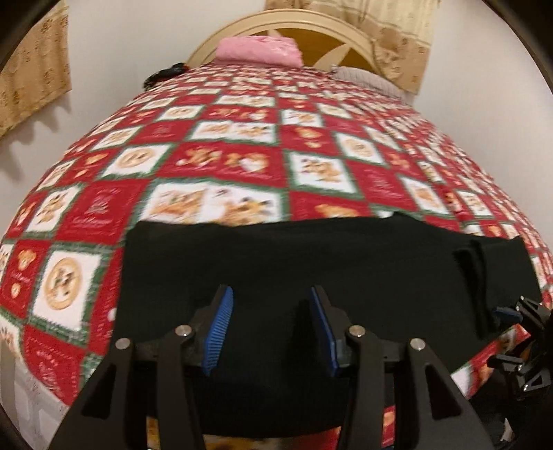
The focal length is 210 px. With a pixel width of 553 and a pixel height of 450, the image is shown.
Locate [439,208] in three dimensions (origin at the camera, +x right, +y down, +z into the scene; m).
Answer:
(0.268, -0.044, 0.255)

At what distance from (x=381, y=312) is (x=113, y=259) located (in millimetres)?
219

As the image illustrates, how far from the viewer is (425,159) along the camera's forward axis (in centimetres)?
37.4

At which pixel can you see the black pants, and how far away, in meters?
(311, 262), 0.152 meters

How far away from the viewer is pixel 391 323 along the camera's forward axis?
128 mm

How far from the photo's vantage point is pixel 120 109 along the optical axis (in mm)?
428

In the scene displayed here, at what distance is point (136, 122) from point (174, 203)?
0.979 feet

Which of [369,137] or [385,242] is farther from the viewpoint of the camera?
[369,137]

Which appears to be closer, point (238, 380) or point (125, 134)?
point (238, 380)

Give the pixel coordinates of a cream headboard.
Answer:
[304,29]

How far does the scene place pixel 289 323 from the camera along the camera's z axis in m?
0.123

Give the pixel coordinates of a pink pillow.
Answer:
(259, 50)

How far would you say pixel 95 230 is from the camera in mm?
156

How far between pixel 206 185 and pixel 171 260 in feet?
0.336

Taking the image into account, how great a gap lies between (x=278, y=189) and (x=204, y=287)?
0.133m

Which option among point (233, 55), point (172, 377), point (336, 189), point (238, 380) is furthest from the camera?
point (233, 55)

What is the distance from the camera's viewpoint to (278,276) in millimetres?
143

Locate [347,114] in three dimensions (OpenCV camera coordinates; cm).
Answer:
(19.3, -30.6, 44.1)

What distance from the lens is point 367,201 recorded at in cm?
22.9

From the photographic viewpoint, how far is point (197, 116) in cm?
34.0
